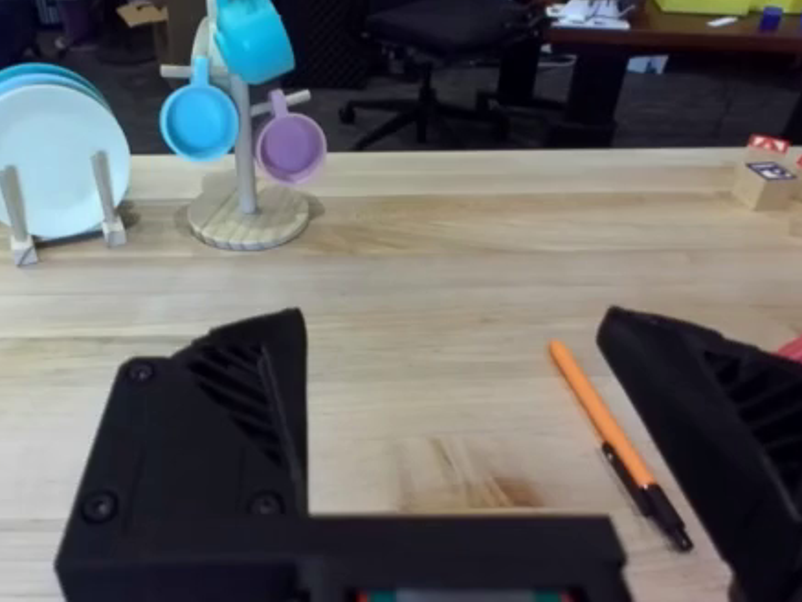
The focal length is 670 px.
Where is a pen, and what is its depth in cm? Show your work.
Location: (628, 465)
Edges: (549, 348), (684, 551)
Apparent span = √((684 − 549)² + (551 − 348)²) = 244 px
Real span ≈ 13.8 cm
Depth = focal length × real span / apparent span = 670 × 13.8 / 244 = 37.9 cm
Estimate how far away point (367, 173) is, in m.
0.627
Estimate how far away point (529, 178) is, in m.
0.620
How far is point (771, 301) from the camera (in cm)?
46.9
